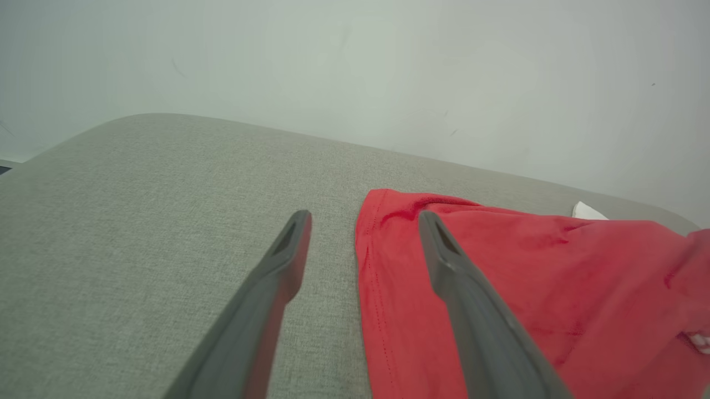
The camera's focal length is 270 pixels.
Any idea how far the spot at pixel [506, 25] is from the spot at pixel [83, 266] in cm? Number only.
67.4
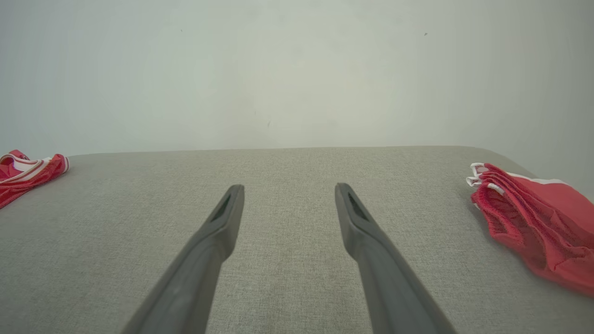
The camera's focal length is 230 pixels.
Any idea how far the spot at pixel [99, 78] is from the spot at pixel [109, 184] in cm? Number only.
46.0
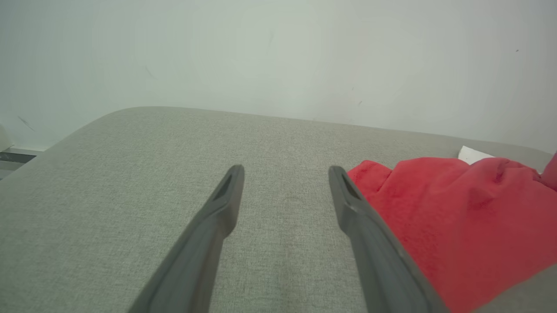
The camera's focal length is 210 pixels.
Any idea how far the spot at pixel [486, 231] is from the spot at pixel [197, 243] in cm? Number only.
24.0
